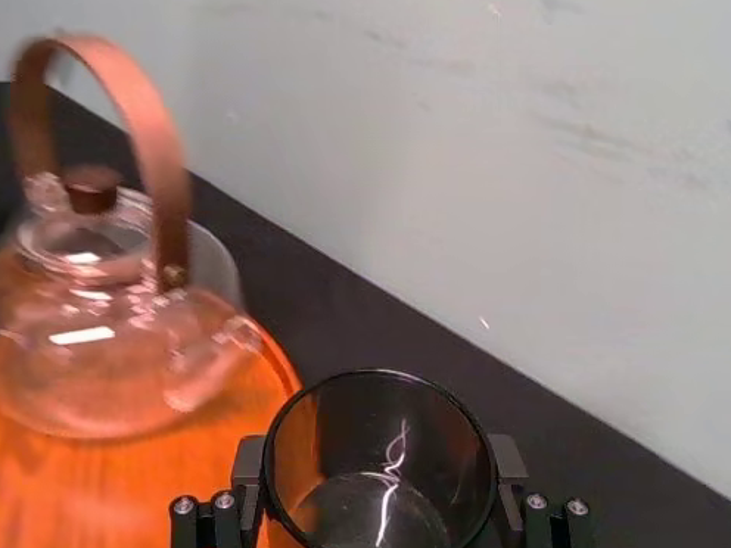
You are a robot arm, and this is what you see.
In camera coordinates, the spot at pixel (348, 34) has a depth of 42 cm.
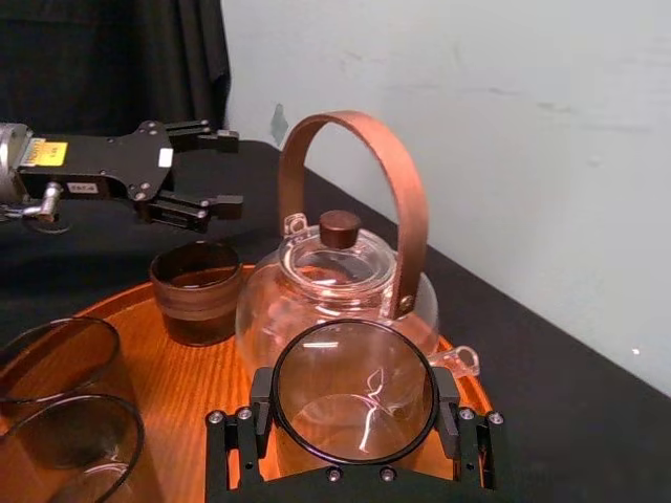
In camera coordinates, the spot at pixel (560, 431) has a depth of 28 cm.
